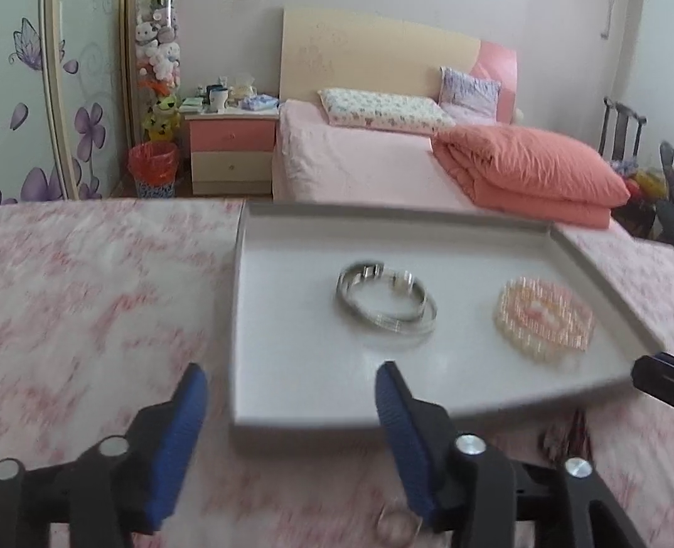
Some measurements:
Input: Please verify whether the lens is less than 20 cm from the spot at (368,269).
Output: no
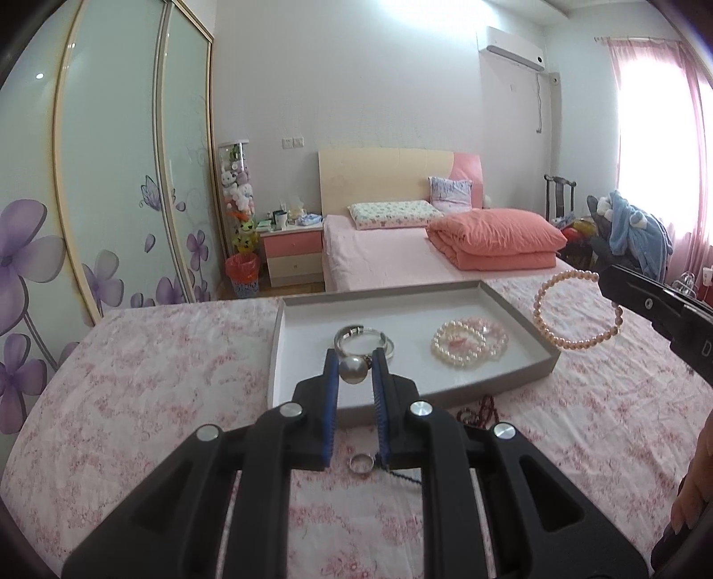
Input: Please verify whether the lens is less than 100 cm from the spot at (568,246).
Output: no
